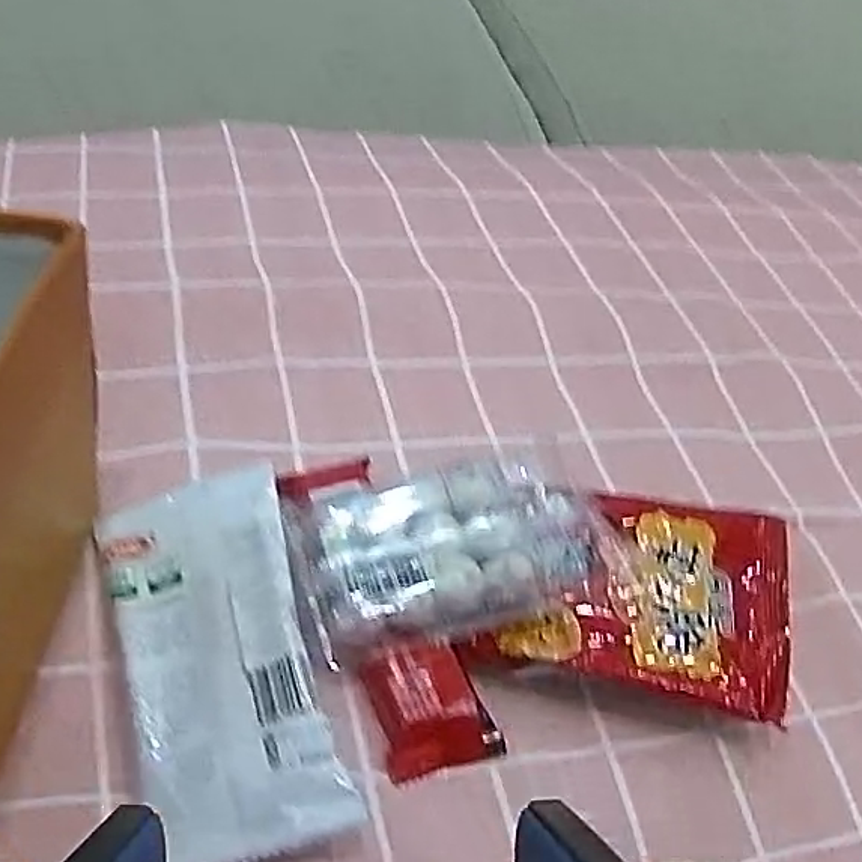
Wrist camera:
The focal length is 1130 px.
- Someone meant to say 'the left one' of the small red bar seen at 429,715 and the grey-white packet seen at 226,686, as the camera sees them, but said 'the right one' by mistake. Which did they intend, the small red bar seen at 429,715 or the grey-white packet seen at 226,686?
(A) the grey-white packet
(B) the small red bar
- A
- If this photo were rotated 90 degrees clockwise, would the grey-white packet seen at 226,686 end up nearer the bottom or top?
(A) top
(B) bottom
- A
